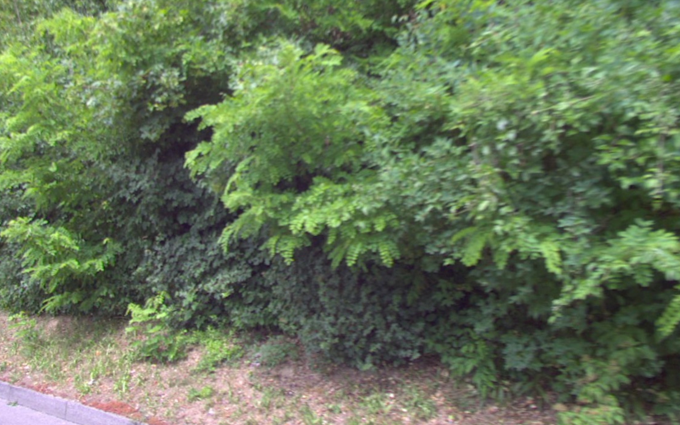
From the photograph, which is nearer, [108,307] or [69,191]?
[69,191]

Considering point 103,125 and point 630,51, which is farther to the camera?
point 103,125

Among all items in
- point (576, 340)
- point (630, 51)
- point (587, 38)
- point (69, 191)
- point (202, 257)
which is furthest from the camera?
point (69, 191)

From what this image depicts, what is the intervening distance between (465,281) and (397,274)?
1.39 feet

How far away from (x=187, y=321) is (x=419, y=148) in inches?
115

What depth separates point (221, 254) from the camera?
5.02 meters

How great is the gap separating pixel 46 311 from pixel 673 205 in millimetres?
6537

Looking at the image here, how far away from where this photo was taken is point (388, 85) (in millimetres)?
3864

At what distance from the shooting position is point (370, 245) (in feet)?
12.0

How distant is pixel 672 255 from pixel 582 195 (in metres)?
0.46

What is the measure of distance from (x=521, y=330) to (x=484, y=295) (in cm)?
43

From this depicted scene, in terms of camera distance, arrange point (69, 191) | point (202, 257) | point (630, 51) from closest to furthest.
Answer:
point (630, 51), point (202, 257), point (69, 191)

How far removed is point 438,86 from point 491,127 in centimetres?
40

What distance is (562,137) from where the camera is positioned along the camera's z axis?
294 cm

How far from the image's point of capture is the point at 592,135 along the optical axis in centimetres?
307

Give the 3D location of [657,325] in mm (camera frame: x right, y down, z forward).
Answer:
(1564, 560, 3358)

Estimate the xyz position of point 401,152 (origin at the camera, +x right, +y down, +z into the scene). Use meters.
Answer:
(0.38, -0.37, 4.12)

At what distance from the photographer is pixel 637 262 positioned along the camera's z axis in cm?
283

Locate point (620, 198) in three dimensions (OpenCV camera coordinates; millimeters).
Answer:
(1256, -56, 3050)

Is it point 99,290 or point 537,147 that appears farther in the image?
point 99,290

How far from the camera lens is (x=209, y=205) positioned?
532cm

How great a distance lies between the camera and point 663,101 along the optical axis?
2773mm

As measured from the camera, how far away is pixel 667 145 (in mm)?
3305
